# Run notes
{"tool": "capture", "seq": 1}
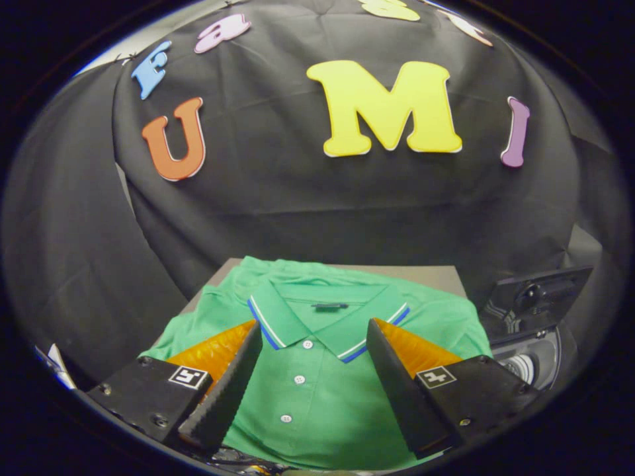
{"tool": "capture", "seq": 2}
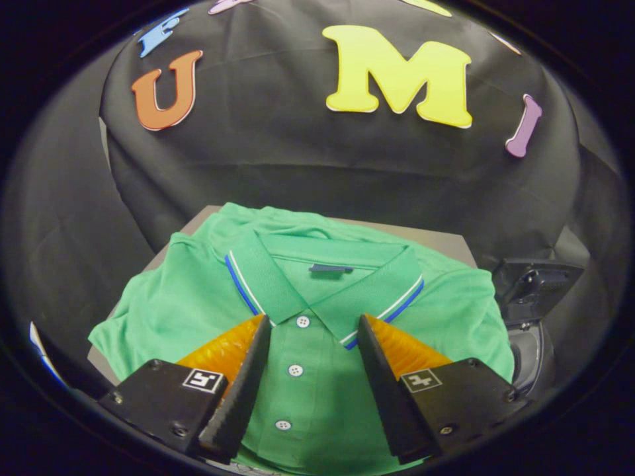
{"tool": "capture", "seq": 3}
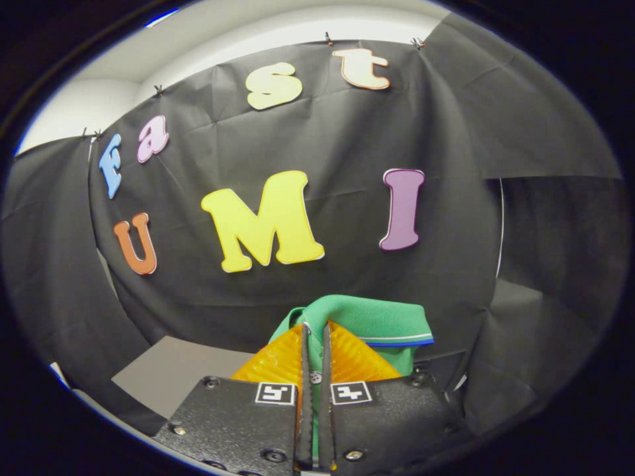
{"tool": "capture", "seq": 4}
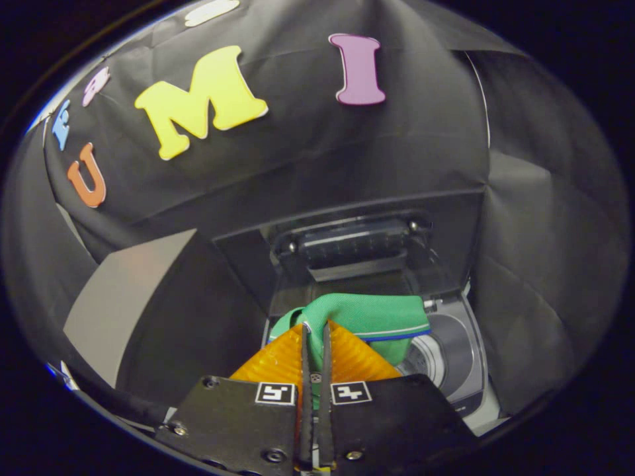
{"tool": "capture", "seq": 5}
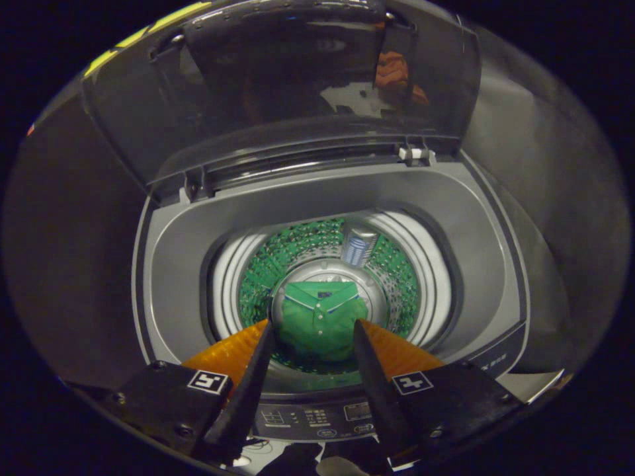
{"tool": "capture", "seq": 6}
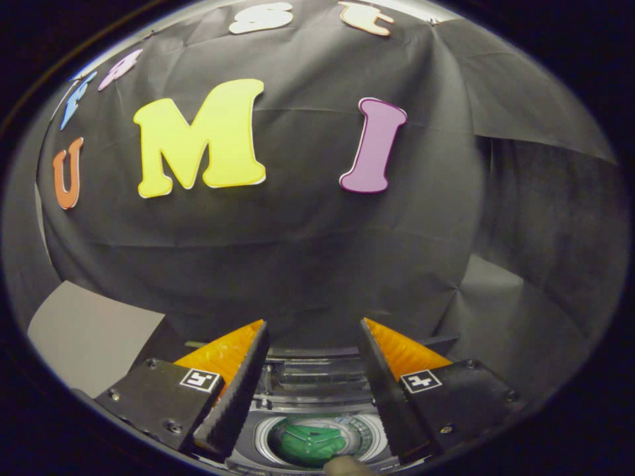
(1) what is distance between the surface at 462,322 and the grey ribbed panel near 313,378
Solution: 573mm
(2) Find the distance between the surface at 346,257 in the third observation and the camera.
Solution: 657mm
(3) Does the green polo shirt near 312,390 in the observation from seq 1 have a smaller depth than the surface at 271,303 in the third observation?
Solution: Yes
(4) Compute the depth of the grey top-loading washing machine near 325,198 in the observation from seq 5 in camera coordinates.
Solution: 220mm
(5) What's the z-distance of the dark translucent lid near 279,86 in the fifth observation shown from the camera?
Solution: 128mm
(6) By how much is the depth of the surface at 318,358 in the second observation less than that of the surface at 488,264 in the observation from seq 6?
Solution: 335mm
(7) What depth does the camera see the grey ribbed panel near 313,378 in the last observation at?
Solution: 197mm
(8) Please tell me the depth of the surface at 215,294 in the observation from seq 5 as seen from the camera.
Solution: 222mm
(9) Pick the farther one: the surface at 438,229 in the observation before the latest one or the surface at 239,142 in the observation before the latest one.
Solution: The surface at 438,229 in the observation before the latest one
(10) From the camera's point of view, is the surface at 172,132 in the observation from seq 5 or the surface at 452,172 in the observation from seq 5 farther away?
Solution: The surface at 452,172 in the observation from seq 5
